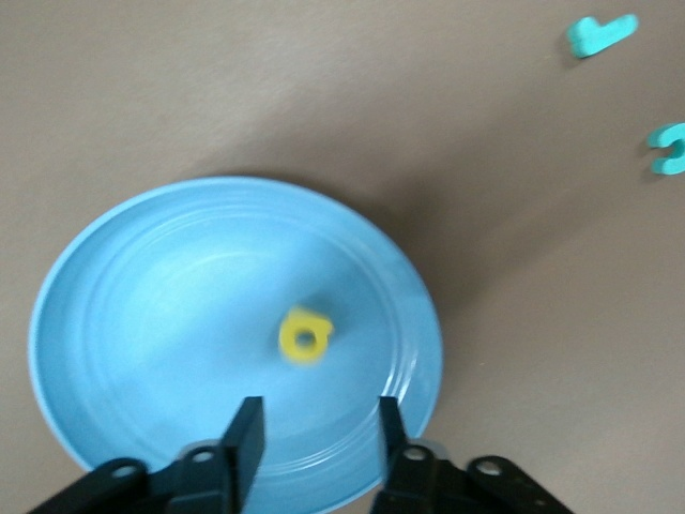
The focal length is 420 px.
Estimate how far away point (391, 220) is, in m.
0.212
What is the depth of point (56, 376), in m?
0.201
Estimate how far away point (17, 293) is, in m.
0.210
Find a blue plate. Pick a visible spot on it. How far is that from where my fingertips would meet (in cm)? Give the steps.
Where the fingertips would meet: pixel (319, 418), depth ~ 16.4 cm
Blue plate: pixel (130, 322), depth ~ 21.1 cm
Ahead = object depth - fingertip depth = 21.1 - 16.4 = 4.7 cm
Right of the fingertips ~ -10.0 cm
Down from the fingertips ~ -3.1 cm
Straight-line distance = sqrt(ahead**2 + right**2 + down**2) = sqrt(4.7**2 + (-10.0)**2 + (-3.1)**2) = 11.5 cm
